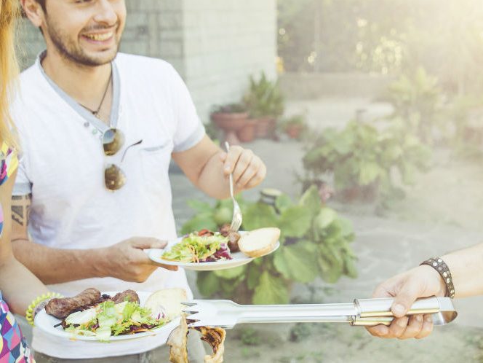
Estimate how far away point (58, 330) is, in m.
1.478
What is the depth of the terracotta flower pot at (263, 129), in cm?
960.9
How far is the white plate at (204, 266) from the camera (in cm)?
173.1
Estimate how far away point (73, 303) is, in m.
1.551
